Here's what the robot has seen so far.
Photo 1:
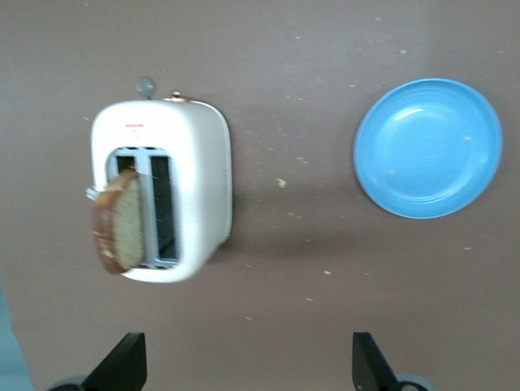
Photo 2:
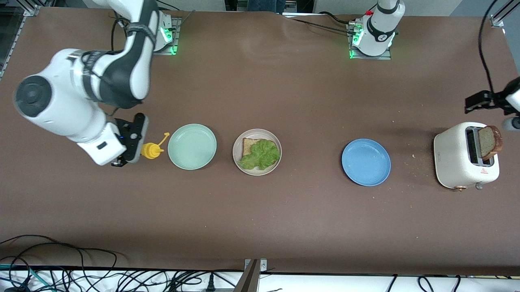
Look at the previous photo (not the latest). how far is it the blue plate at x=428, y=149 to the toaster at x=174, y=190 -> 361 millimetres
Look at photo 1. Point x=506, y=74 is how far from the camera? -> 475 millimetres
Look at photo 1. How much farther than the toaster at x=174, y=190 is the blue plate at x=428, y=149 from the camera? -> 92 millimetres
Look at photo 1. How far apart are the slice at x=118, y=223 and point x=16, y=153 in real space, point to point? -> 365 millimetres
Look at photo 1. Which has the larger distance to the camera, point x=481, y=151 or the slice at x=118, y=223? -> point x=481, y=151
